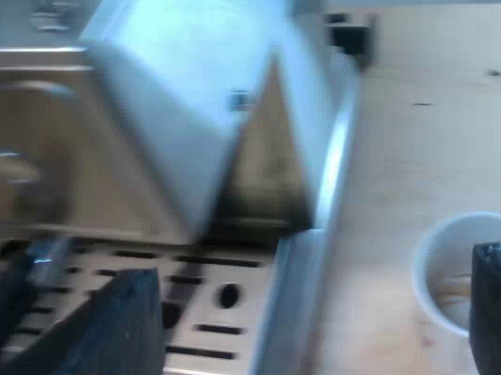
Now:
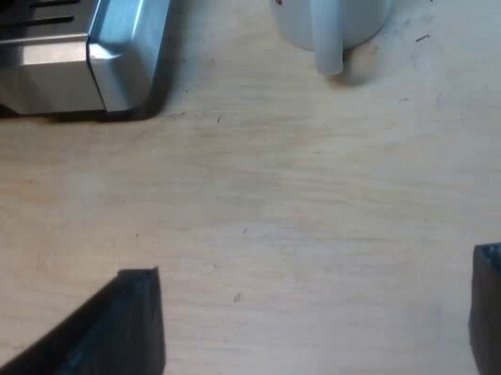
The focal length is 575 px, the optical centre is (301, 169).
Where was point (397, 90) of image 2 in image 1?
out of view
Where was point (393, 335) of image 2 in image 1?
out of view
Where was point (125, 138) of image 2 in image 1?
out of view
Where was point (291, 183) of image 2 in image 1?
out of view
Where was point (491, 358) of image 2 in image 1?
on the gripper
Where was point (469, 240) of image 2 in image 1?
out of view
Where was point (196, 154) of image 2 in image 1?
out of view
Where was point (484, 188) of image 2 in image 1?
out of view
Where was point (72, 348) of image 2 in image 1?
on the gripper
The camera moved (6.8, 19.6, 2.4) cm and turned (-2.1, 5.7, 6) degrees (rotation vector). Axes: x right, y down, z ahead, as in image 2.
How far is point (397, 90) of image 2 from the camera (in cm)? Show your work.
Match in image 1: out of view, so can't triangulate
Depth by eye ≈ 35.1 cm
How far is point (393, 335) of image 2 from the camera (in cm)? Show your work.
Match in image 1: out of view, so can't triangulate
Depth by eye ≈ 27.2 cm
